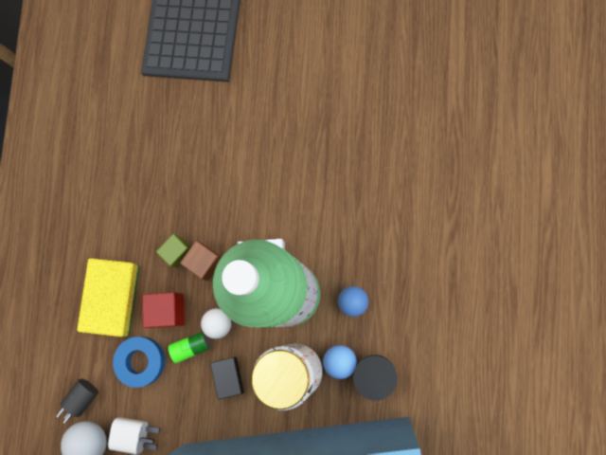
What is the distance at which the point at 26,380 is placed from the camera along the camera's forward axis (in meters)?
0.900

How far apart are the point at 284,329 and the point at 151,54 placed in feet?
1.441

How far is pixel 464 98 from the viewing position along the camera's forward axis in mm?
887

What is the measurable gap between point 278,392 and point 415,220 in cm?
30.4

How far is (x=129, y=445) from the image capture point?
0.837m

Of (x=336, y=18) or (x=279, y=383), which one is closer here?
(x=279, y=383)

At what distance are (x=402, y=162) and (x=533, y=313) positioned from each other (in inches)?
10.30

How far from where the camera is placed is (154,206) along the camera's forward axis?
916 mm

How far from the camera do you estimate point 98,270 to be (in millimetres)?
883

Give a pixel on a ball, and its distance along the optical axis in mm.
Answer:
[339,361], 812 mm

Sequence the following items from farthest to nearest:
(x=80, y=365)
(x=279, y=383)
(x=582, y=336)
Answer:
(x=80, y=365), (x=582, y=336), (x=279, y=383)

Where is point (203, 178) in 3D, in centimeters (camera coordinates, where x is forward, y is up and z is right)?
(91.4, 6.9, -14.2)

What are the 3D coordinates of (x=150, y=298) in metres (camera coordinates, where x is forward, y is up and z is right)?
(0.852, -0.093, -0.202)

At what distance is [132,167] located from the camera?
0.929m

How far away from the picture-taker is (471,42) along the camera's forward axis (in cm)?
89.8

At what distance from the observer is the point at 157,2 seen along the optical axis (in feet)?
3.098

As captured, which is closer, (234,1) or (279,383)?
(279,383)

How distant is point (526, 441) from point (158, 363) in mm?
486
